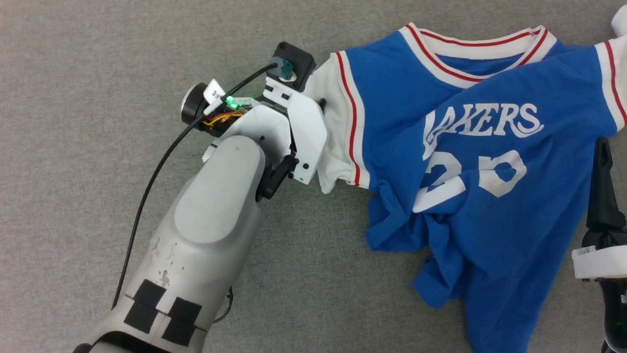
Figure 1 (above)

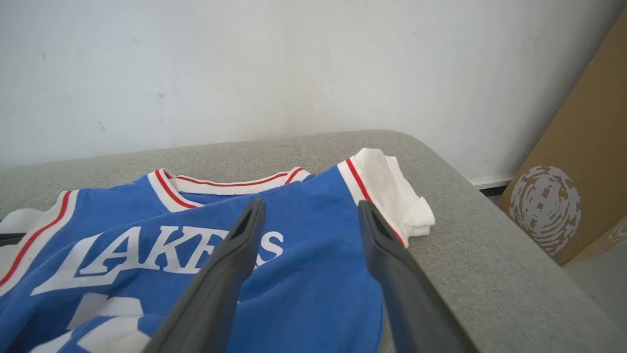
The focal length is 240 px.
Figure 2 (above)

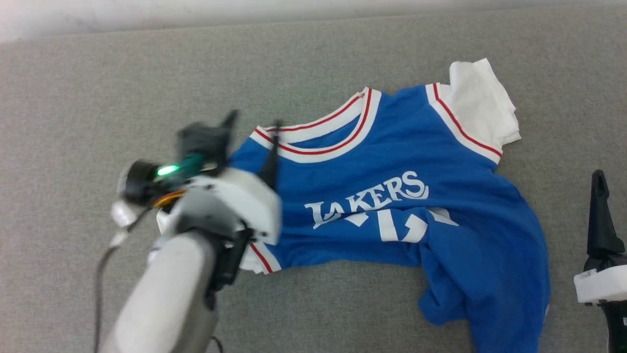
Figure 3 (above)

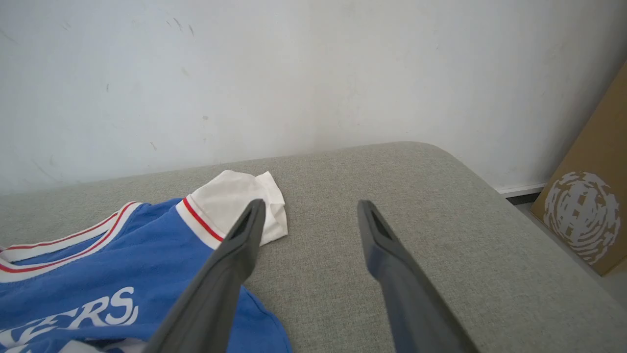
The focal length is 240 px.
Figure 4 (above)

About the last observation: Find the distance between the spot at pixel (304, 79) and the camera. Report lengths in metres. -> 0.458 meters
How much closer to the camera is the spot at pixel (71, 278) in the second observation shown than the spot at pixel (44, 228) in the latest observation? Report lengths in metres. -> 0.141 meters
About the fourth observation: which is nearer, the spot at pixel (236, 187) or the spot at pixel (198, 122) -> the spot at pixel (236, 187)
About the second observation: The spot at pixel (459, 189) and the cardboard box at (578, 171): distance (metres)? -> 0.481 meters
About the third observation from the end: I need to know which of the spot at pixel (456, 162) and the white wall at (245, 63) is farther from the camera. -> the spot at pixel (456, 162)
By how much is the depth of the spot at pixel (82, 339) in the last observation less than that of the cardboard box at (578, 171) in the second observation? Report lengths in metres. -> 0.366 meters
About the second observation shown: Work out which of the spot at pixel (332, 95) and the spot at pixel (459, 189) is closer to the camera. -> the spot at pixel (459, 189)
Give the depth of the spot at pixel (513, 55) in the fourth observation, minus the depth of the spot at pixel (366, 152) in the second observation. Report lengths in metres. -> 0.235 meters
